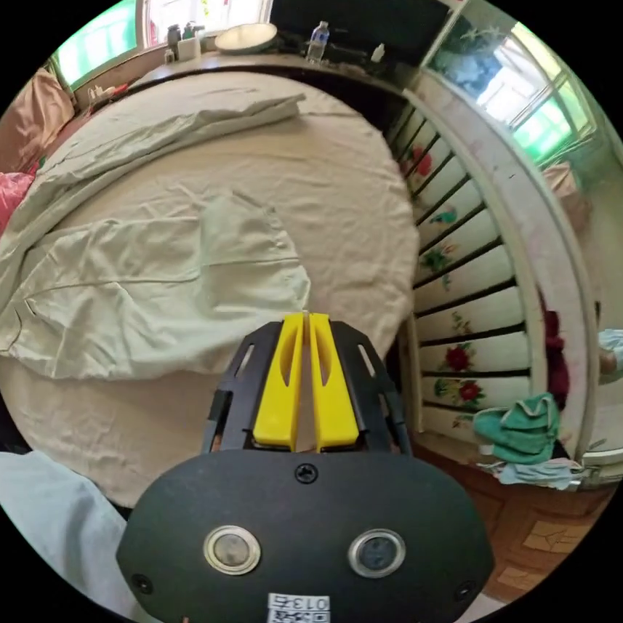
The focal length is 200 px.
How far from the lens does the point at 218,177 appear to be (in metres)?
0.278

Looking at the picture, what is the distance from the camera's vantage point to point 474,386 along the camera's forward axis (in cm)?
46.8

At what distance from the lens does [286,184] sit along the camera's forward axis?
0.302 metres

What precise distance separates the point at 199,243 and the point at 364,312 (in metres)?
0.249

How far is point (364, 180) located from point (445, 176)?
479 mm

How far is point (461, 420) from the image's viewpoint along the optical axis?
487mm

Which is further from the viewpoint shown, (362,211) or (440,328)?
(440,328)

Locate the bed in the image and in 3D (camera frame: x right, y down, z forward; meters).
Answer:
[360,180], at (0.095, -0.252, 0.342)

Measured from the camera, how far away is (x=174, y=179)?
0.260 meters

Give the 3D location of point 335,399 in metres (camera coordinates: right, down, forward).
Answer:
(0.009, 0.032, 0.070)

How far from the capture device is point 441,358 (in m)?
0.612

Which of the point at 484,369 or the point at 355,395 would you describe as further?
the point at 484,369

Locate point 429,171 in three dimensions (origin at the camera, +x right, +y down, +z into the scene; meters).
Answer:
(0.459, -0.544, 0.606)

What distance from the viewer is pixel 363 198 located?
0.332m

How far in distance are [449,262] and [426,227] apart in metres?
0.182

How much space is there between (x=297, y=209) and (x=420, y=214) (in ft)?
2.133

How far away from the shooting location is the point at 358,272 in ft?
0.961

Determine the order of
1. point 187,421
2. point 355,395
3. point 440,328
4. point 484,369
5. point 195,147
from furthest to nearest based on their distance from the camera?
1. point 440,328
2. point 484,369
3. point 195,147
4. point 187,421
5. point 355,395
